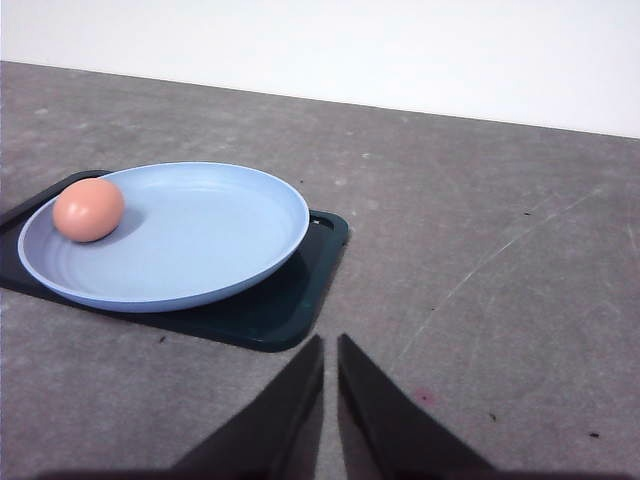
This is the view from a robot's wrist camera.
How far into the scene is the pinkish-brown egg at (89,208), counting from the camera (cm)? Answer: 32.5 centimetres
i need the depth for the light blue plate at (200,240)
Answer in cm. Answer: 35.3 centimetres
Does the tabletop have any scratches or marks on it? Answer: Yes, there's a pale scratch line and a few small spots on it.
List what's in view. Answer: A light blue oval plate, a pinkish-orange egg-like object, a flat black tray, a grey-brown tabletop and the dark gripper tips.
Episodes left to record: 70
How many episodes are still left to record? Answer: 70 episodes
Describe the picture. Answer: A pinkish-orange rounded object sits at the left end of a light blue oval plate, which rests on a black tray on a worn grey-brown surface, with dark gripper tips at the bottom.
